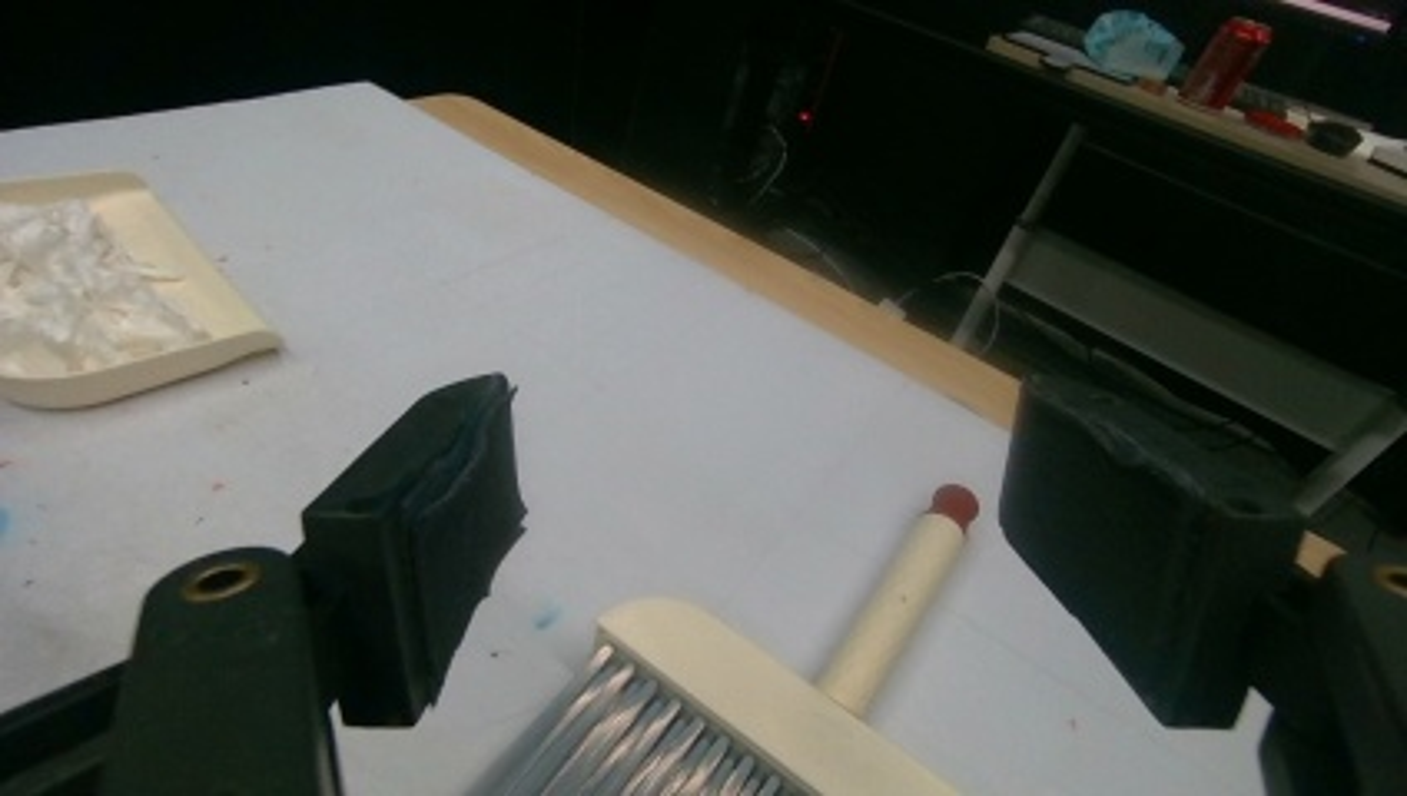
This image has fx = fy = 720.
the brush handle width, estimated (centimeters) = 2.0
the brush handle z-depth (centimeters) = 26.8
